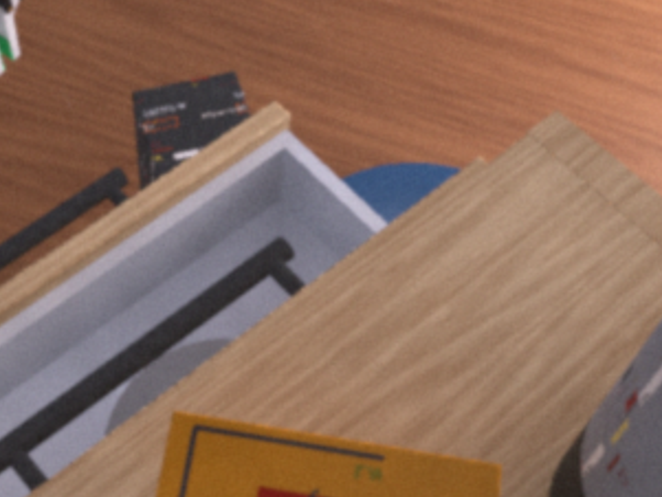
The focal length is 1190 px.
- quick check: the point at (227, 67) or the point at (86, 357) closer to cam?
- the point at (86, 357)
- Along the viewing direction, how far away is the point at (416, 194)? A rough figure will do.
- It's roughly 968 millimetres from the lens.
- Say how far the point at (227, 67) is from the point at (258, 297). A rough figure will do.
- They're about 458 millimetres apart.
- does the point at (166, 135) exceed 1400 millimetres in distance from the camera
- No.
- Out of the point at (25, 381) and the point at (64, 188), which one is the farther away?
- The point at (64, 188), it's more distant.
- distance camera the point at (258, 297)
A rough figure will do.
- About 615 millimetres from the camera.
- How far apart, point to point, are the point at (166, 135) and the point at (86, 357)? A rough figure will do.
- Approximately 202 millimetres.
